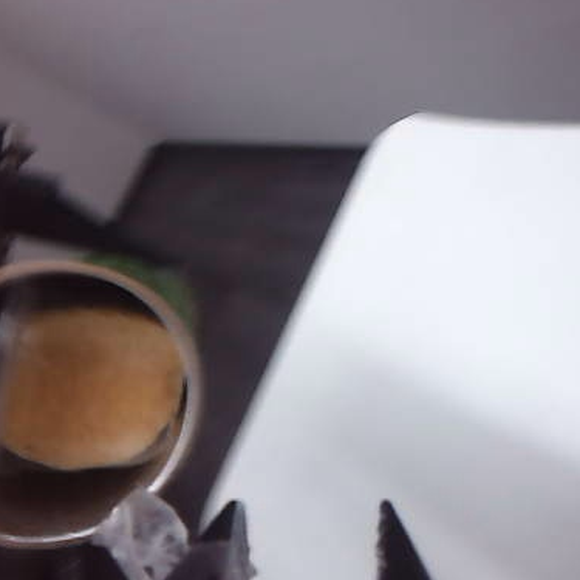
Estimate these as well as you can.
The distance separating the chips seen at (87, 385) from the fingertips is 4.5in.
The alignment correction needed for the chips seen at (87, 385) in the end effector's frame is 2.7in to the left and 2.0in down.
